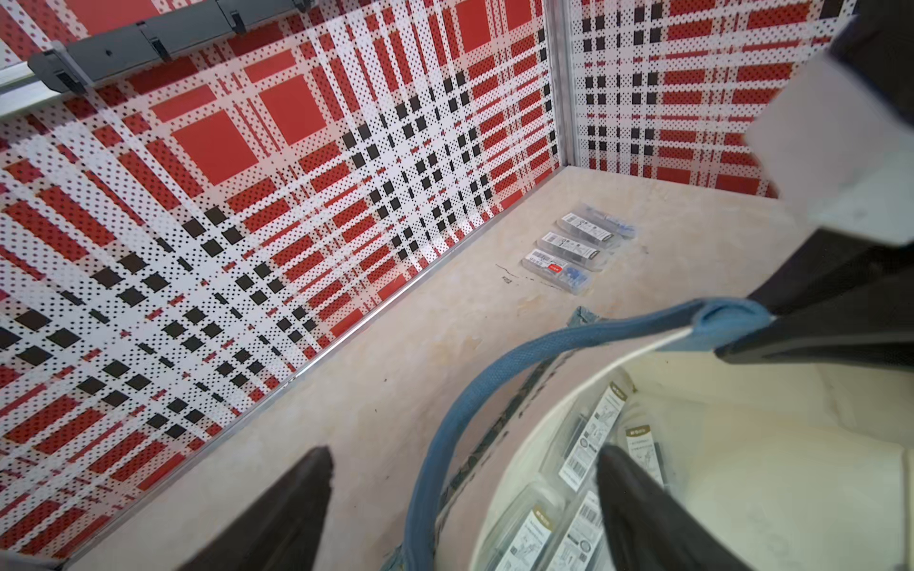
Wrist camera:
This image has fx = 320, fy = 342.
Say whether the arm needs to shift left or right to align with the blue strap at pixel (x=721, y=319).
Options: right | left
right
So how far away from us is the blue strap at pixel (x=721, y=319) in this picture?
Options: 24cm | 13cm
13cm
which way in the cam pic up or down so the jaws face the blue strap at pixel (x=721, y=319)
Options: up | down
up
